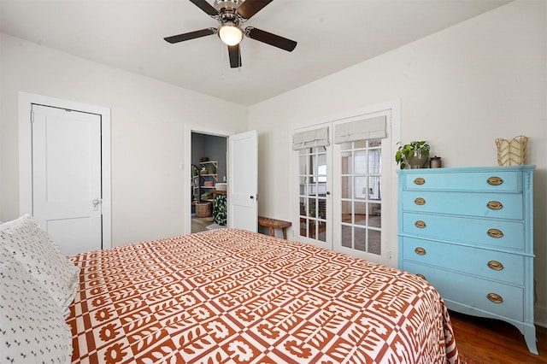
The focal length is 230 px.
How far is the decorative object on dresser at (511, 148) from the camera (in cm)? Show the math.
Edge pixels: (494, 142), (528, 142)
Actual span ~ 26.4 cm
Span in pixels = 528 - 494 = 34 px
Distance = focal length * actual span / span in pixels = 230 * 26.4 / 34 = 178.6 cm
